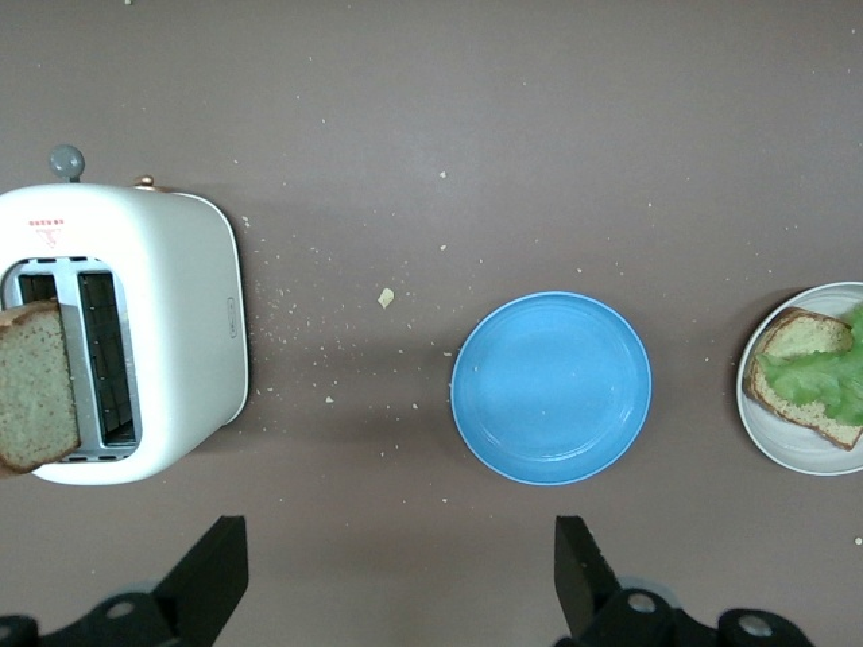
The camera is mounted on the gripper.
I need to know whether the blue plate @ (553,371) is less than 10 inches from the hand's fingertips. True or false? False.
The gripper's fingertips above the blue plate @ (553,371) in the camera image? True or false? False.
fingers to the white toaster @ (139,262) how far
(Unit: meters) About 0.298 meters straight-line.
